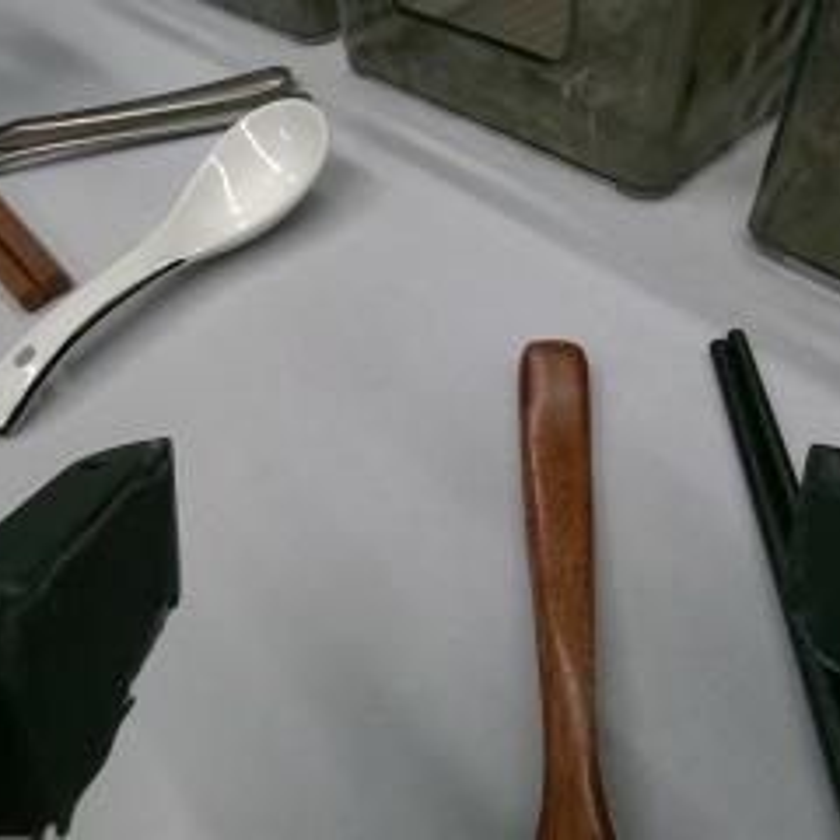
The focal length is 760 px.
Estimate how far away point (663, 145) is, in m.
0.21
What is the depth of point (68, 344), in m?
0.20
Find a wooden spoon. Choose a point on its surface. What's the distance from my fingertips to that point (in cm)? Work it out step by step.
Where the fingertips would meet: at (465, 479), depth ≈ 11.2 cm
Wooden spoon: at (561, 561), depth ≈ 14.4 cm
Ahead = object depth - fingertip depth = 14.4 - 11.2 = 3.2 cm
Right of the fingertips ≈ 2.1 cm
Down from the fingertips ≈ 1.8 cm
Total distance = √(ahead² + right² + down²) = √(3.2² + 2.1² + 1.8²) = 4.2 cm
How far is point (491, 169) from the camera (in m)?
0.24
